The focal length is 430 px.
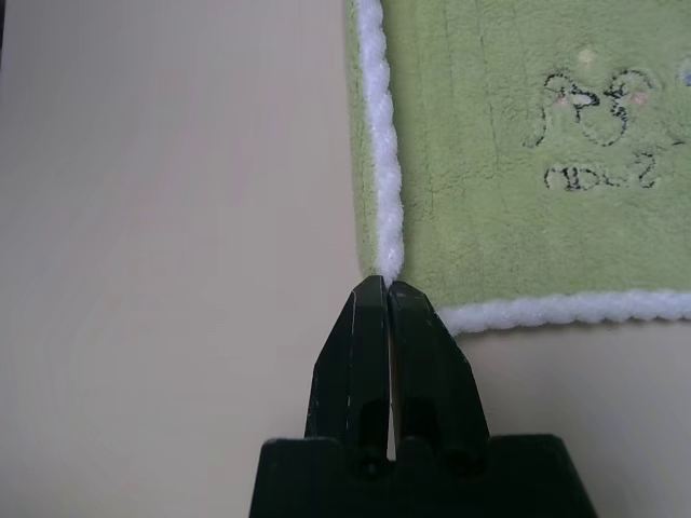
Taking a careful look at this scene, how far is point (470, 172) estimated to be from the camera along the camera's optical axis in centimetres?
13.8

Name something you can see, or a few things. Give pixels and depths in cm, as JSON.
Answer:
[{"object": "white edging", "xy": [380, 162], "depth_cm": 13.1}]

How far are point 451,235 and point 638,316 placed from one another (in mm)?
63

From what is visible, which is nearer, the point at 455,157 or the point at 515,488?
the point at 515,488

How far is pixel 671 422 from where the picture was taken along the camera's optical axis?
0.432 ft

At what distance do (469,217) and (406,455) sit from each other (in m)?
0.089

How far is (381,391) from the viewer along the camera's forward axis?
8.1 cm

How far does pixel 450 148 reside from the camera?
0.459 feet

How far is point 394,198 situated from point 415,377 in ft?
0.206

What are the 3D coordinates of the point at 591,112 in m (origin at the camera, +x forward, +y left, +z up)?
(0.138, -0.082, 0.048)

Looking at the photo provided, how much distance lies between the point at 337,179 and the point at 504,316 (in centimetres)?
7.2

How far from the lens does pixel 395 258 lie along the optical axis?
0.420ft

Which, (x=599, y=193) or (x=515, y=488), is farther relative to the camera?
(x=599, y=193)

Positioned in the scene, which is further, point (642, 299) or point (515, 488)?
point (642, 299)

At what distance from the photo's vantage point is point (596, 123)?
138 millimetres

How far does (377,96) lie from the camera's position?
0.435ft

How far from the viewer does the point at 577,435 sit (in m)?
0.133

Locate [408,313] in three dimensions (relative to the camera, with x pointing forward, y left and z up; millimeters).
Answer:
(103, -16, -13)
